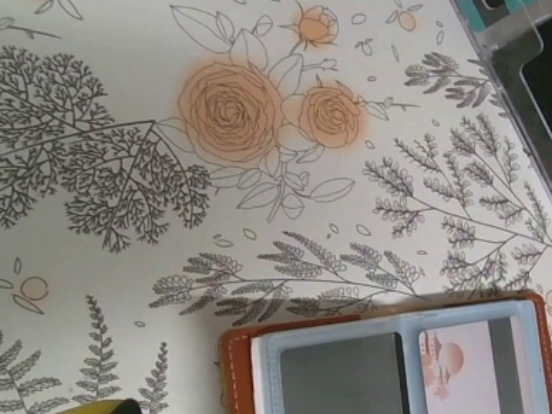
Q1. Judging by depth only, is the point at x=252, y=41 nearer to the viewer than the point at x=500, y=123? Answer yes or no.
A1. Yes

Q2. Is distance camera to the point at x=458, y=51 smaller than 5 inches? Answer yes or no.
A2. No

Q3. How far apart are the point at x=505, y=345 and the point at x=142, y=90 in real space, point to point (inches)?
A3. 6.9

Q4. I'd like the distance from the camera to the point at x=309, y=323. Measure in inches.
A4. 7.8

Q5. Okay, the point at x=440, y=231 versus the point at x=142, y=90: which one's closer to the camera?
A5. point at x=142, y=90

